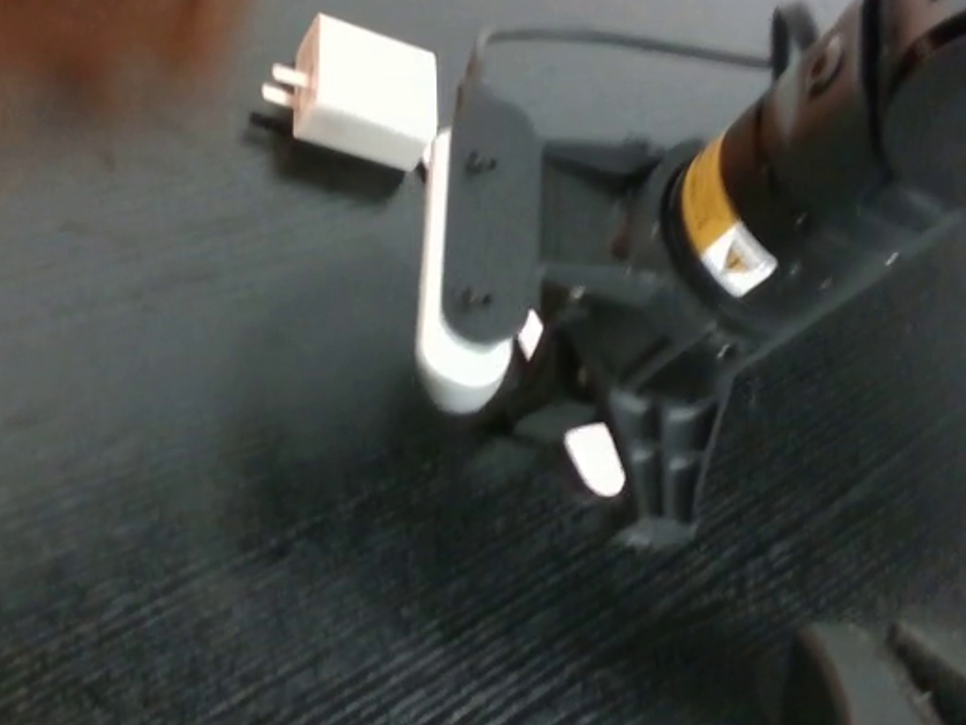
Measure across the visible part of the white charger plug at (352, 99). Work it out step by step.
Physical size ≈ 5.1 cm
Edges: (335, 151), (376, 31)
Size in the image = √((376 - 335)² + (151 - 31)²) = 127 px
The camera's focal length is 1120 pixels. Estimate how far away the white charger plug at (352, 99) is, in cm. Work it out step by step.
Distance = focal length · physical size / size in the image = 1120 · 5.1 / 127 = 45.0 cm
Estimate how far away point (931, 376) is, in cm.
58.9
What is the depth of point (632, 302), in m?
0.339
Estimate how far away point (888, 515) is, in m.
0.529
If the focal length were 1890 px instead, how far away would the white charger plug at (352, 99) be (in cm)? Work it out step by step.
Distance = focal length · physical size / size in the image = 1890 · 5.1 / 127 = 75.9 cm
